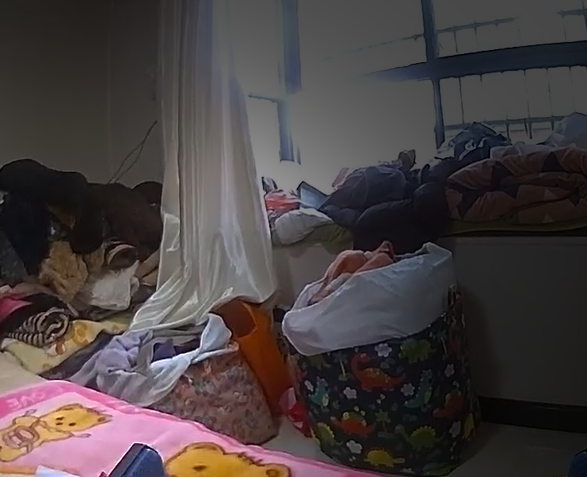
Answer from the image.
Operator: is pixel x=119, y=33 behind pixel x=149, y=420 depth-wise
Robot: Yes.
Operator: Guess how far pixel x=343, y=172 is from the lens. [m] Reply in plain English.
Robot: It's 2.40 meters away.
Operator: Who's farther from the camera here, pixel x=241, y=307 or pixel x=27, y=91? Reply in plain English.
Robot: It's pixel x=27, y=91.
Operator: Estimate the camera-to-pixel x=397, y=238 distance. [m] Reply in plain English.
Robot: I'd estimate 1.58 meters.
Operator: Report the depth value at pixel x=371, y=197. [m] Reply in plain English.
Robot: I'd estimate 1.78 meters.
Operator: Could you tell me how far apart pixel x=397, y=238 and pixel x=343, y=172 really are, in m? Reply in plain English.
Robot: About 0.89 meters, straight-line.
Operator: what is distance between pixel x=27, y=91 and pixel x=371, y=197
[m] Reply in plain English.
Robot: Around 2.02 meters, point to point.
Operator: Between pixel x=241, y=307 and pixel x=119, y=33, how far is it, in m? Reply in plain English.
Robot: They're about 2.02 meters apart.
